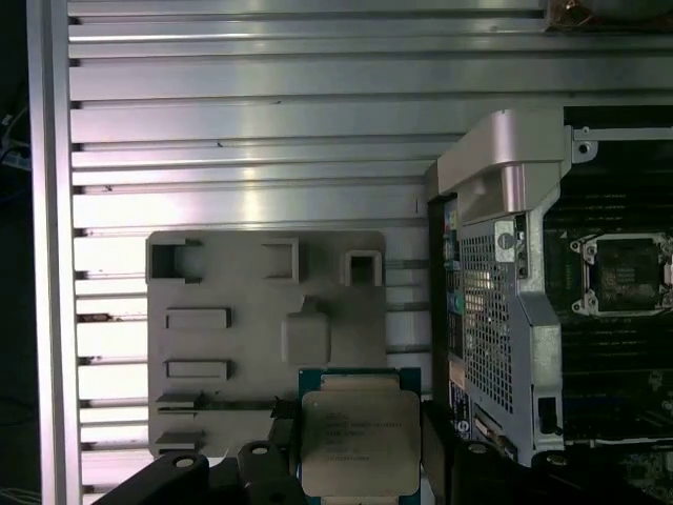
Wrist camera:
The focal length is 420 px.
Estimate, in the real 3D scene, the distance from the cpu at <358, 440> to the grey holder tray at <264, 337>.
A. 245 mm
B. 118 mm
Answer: A.
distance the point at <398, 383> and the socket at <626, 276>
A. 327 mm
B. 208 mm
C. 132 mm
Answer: A.
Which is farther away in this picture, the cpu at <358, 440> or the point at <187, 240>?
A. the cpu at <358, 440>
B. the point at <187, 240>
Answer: B.
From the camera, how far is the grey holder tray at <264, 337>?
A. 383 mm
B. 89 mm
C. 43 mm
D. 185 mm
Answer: A.
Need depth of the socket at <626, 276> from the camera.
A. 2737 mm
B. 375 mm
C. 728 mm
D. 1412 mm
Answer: B.
